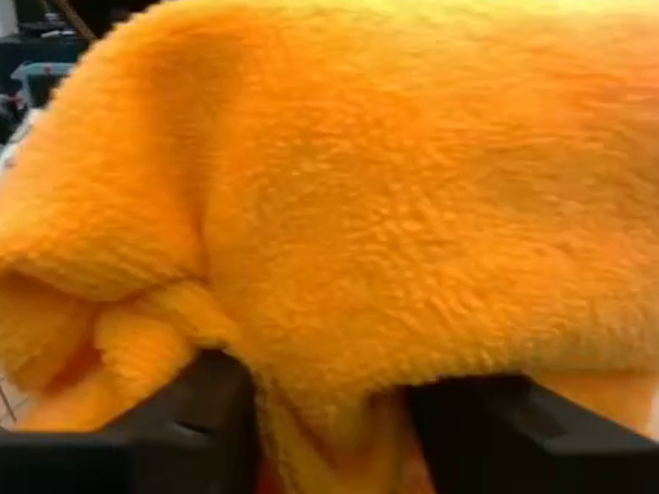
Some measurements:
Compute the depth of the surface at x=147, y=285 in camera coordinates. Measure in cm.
8.1
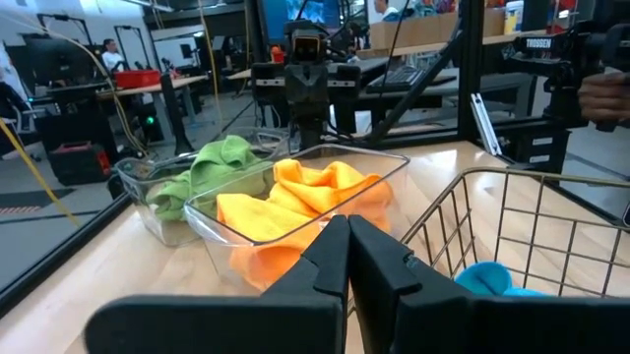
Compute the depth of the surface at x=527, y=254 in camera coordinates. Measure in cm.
37.3
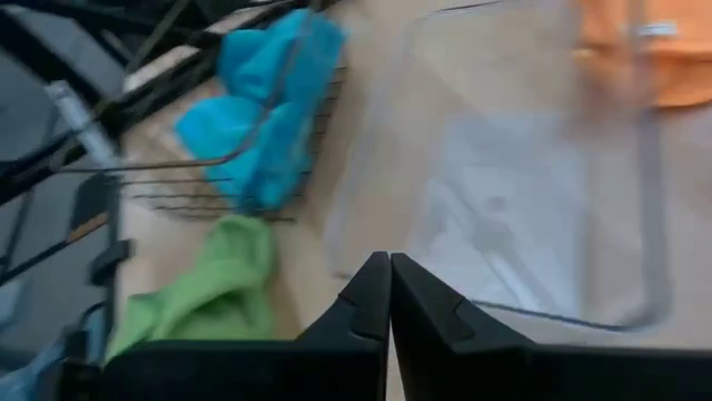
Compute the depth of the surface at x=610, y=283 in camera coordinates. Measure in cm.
22.7
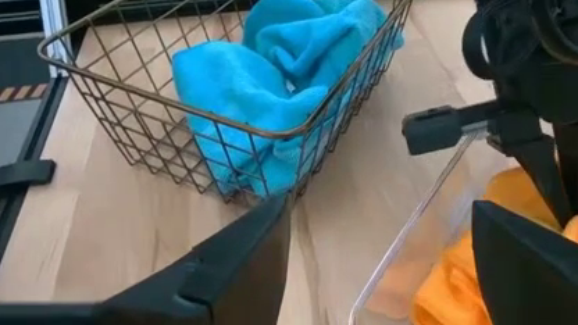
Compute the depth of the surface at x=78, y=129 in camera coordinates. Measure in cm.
46.6
